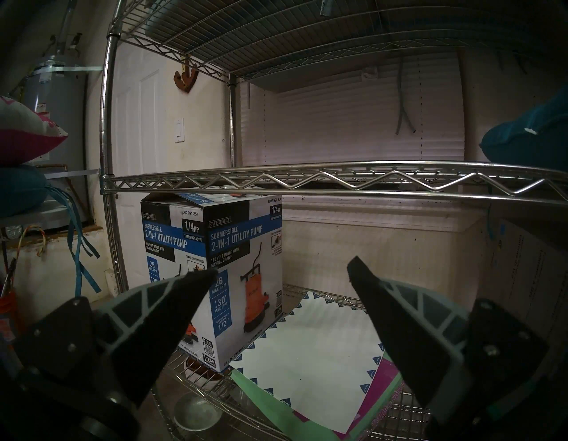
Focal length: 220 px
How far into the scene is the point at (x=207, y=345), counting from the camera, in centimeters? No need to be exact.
38 cm
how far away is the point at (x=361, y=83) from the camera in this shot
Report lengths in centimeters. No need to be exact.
66 cm
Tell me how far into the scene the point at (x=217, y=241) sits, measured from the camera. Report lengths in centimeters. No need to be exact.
36 cm
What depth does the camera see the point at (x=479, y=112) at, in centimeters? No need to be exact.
49 cm
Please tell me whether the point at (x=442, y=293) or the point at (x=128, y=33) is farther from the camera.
the point at (x=442, y=293)
